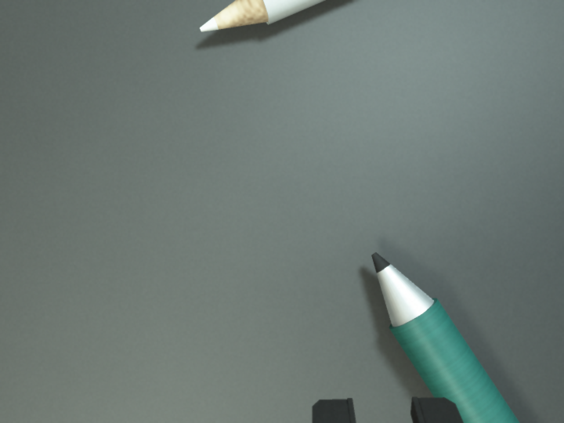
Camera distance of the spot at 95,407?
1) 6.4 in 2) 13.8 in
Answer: 1
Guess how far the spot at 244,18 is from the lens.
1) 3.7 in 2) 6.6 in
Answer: 2
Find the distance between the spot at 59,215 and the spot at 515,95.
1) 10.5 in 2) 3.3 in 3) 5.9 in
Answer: 3
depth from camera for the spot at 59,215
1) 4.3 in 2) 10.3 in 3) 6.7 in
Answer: 3
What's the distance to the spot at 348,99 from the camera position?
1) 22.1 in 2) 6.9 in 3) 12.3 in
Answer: 2
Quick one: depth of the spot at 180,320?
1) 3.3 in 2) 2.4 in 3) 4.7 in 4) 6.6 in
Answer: 4
